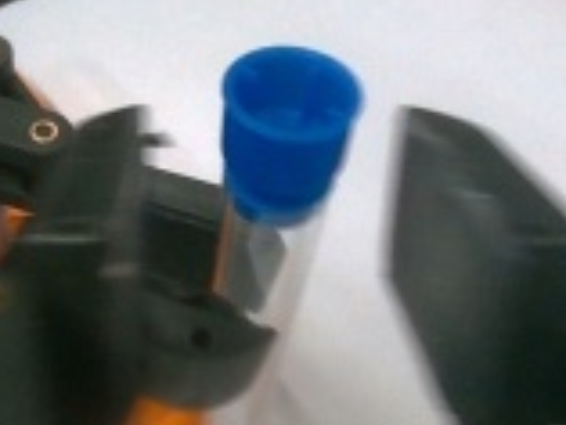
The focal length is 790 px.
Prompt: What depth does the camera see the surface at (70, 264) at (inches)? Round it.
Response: 3 inches.

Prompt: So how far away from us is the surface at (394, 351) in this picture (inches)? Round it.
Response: 13 inches.

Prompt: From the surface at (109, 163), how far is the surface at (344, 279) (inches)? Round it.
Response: 10 inches.

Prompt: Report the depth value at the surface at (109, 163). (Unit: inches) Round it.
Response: 3 inches.

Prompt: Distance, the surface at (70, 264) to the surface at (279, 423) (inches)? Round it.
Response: 9 inches.

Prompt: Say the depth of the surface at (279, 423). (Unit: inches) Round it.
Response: 12 inches.

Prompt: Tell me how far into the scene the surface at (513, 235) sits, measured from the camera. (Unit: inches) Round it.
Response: 3 inches.

